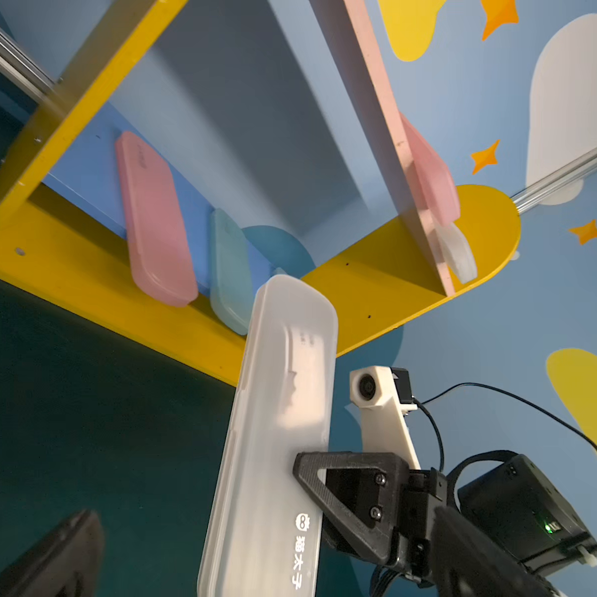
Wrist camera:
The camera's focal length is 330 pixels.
### Is the white pencil case @ (275, 413) at a distance of less than 7cm from the tips of the gripper fingers? Return a boolean.
false

